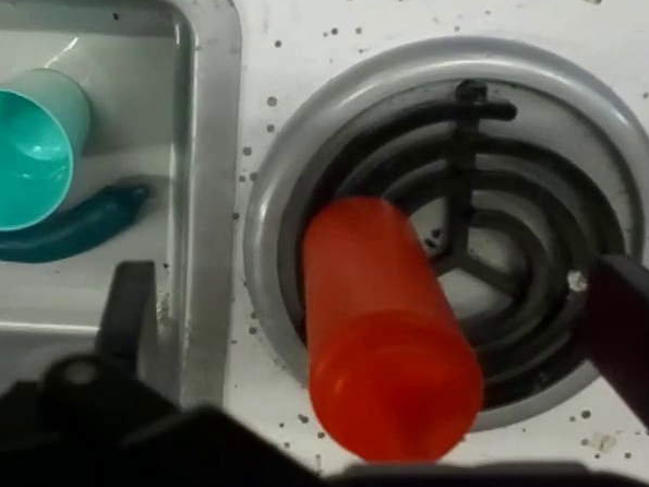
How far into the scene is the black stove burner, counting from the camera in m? 0.238 m
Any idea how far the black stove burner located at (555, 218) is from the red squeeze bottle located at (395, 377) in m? 0.100 m
